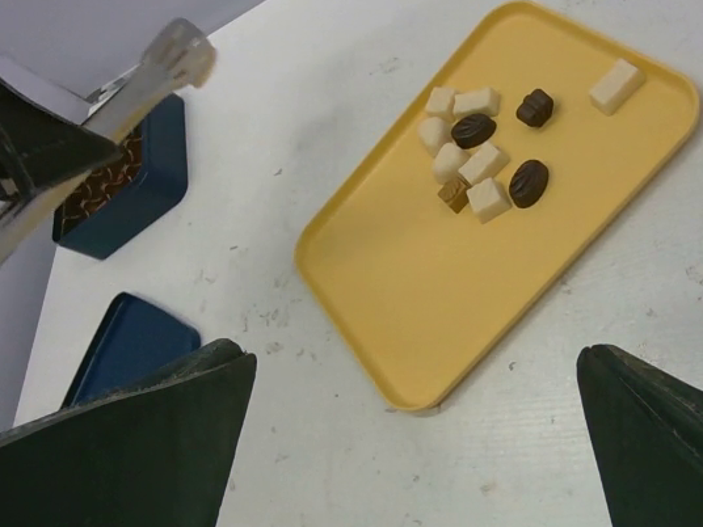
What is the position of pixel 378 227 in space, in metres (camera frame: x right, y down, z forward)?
(0.025, -0.031, 0.497)

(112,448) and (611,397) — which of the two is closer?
(112,448)

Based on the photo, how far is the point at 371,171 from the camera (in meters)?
0.524

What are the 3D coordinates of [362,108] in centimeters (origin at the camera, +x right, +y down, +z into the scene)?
(1.3, -15.2, 56.7)

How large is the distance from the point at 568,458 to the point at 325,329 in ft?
0.767

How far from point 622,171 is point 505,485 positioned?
0.736 feet

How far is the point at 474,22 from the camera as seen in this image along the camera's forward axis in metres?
0.511

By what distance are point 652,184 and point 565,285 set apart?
88mm

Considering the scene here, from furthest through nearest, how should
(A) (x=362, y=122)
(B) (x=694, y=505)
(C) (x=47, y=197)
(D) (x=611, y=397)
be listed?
(A) (x=362, y=122), (C) (x=47, y=197), (D) (x=611, y=397), (B) (x=694, y=505)

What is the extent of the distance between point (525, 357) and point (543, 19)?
0.918 ft

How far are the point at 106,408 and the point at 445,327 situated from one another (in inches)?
13.44

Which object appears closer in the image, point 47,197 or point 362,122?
point 47,197

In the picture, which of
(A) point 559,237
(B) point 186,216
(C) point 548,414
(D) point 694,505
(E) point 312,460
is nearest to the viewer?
(D) point 694,505

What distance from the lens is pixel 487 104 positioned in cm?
44.9

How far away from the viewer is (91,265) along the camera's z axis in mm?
806

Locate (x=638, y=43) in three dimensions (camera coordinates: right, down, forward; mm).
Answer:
(211, -162, 398)

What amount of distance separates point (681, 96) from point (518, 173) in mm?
119

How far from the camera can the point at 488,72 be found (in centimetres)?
47.6

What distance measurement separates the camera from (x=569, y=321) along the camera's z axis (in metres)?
0.361

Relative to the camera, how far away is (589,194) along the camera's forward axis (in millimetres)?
380

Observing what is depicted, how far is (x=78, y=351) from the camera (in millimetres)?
751

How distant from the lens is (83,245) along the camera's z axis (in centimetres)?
75.5

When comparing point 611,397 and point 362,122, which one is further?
point 362,122
